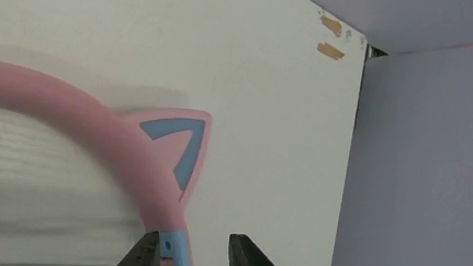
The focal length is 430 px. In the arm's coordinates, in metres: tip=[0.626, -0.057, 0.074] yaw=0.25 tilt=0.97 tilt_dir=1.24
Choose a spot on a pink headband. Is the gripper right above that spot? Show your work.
Pink headband: at (154, 150)
Going straight down, the gripper lands at: (91, 209)
Gap right in the picture ≈ 0.020 m
Gap up in the picture ≈ 0.029 m
Picture right, in the arm's axes = (cos(yaw), sin(yaw)) = (cos(0.25), sin(0.25)) = (0.969, 0.247)
Picture up, in the arm's axes = (-sin(yaw), cos(yaw)) = (-0.247, 0.969)
Move = gap right · picture right + gap up · picture up = 0.020 · (0.969, 0.247) + 0.029 · (-0.247, 0.969) = (0.012, 0.033) m
Target = tip + move = (0.626, -0.057) + (0.012, 0.033) = (0.638, -0.024) m
Length of the move = √(0.012² + 0.033²) = 0.035 m
Lined up (within 0.02 m)? 0.035 ≥ 0.02, so no
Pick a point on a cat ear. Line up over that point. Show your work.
Cat ear: at (178, 131)
Going straight down, the gripper lands at: (91, 209)
Gap right in the picture ≈ 0.036 m
Gap up in the picture ≈ 0.037 m
Picture right, in the arm's axes = (cos(yaw), sin(yaw)) = (cos(0.25), sin(0.25)) = (0.969, 0.247)
Picture up, in the arm's axes = (-sin(yaw), cos(yaw)) = (-0.247, 0.969)
Move = gap right · picture right + gap up · picture up = 0.036 · (0.969, 0.247) + 0.037 · (-0.247, 0.969) = (0.026, 0.045) m
Target = tip + move = (0.626, -0.057) + (0.026, 0.045) = (0.652, -0.012) m
Length of the move = √(0.026² + 0.045²) = 0.052 m
Lined up to begin with (within 0.02 m)? 0.052 ≥ 0.02, so no
